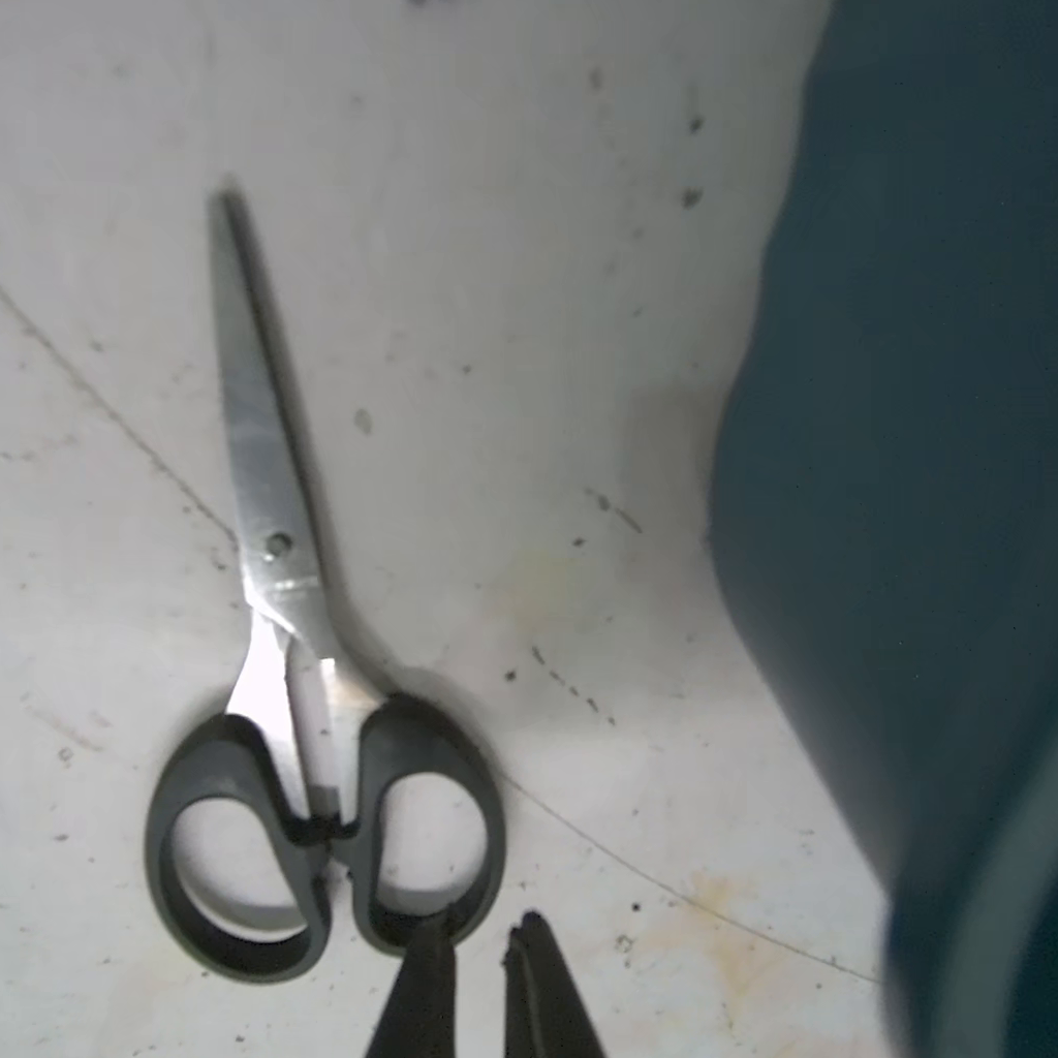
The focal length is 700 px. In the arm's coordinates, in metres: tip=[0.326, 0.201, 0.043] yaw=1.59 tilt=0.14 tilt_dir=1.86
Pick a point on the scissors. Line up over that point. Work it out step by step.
Scissors: pixel (390, 736)
Where the gripper would land: (456, 803)
Gap right in the picture ≈ -0.011 m
Gap up in the picture ≈ 0.016 m
Picture right, in the arm's axes = (cos(yaw), sin(yaw)) = (cos(1.59), sin(1.59)) = (-0.019, 1.000)
Picture up, in the arm's axes = (-sin(yaw), cos(yaw)) = (-1.000, -0.019)
Move = gap right * picture right + gap up * picture up = -0.011 * (-0.019, 1.000) + 0.016 * (-1.000, -0.019) = (-0.016, -0.011) m
Goal = tip + move = (0.326, 0.201) + (-0.016, -0.011) = (0.310, 0.190) m
Length of the move = sqrt((-0.016)^2 + (-0.011)^2) = 0.019 m
Lined up to begin with (within 0.02 m)? 0.019 < 0.02, so yes
